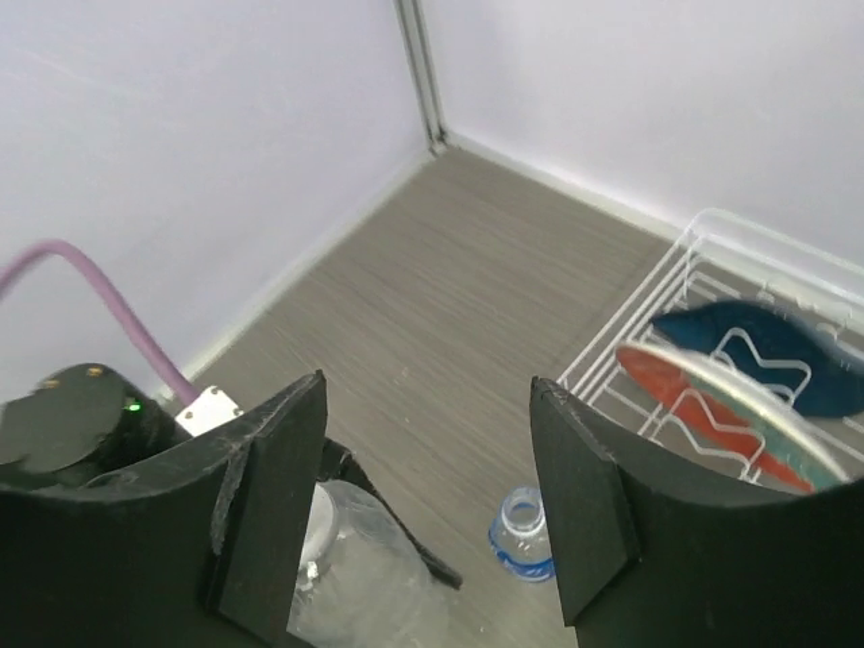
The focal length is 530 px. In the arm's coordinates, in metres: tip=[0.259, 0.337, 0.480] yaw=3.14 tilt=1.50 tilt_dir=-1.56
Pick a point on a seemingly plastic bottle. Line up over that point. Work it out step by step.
Seemingly plastic bottle: at (517, 532)
Spot straight below the gripper: (518, 609)
Error right in the image ≈ 0.012 m
Error up in the image ≈ 0.026 m
Image right, in the arm's axes = (cos(yaw), sin(yaw)) = (cos(3.14), sin(3.14)) = (-1.000, 0.002)
Image up, in the arm's axes = (-sin(yaw), cos(yaw)) = (-0.002, -1.000)
Move = error right × image right + error up × image up = 0.012 × (-1.000, 0.002) + 0.026 × (-0.002, -1.000) = (-0.012, -0.026) m
New position = tip + move = (0.259, 0.337) + (-0.012, -0.026) = (0.247, 0.311) m
Distance to move = √((-0.012)² + (-0.026)²) = 0.029 m
Lined up already (within 0.02 m)? 0.029 ≥ 0.02, so no
